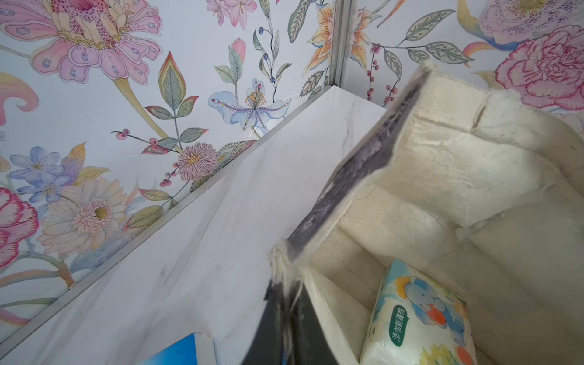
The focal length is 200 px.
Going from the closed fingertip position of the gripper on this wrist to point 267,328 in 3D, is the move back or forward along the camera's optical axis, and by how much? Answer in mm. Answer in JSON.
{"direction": "back", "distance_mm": 29}

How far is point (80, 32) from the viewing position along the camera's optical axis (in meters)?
0.238

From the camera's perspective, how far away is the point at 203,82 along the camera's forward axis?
373 millimetres

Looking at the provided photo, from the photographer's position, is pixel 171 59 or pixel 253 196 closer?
pixel 171 59

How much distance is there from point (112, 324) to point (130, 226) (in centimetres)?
15.3

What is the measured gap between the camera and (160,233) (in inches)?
15.44

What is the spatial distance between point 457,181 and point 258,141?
41.2 cm

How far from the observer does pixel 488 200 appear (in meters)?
0.197

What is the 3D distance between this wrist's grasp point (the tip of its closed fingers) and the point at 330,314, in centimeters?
17.0

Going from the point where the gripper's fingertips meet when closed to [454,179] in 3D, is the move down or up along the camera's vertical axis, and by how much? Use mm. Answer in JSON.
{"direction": "up", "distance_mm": 49}

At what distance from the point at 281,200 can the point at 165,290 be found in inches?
9.43

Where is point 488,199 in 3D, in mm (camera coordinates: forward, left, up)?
(196, -190, -20)

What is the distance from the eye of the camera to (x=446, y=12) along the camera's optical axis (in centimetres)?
39.3

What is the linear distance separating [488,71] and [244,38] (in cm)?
47.8

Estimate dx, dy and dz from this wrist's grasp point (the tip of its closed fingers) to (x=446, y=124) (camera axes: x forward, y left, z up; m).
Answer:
(0.064, -0.122, 0.089)

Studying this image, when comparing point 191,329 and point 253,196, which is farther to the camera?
point 253,196

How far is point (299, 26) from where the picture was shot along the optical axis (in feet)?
1.516

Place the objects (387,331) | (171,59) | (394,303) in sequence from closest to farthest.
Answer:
1. (387,331)
2. (394,303)
3. (171,59)

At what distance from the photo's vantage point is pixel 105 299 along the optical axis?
1.101 feet

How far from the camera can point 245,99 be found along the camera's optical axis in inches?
18.15

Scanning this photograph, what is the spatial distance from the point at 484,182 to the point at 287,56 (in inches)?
17.43

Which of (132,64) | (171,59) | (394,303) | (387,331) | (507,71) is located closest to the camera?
(387,331)

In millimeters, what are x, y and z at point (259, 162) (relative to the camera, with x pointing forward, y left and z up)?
(469, 67, 33)

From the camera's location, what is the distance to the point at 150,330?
30.7cm

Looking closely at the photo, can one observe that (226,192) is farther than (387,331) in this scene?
Yes

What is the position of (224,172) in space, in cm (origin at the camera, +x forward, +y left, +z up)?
(46.9, 14.7, 1.3)

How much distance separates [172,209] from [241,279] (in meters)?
0.220
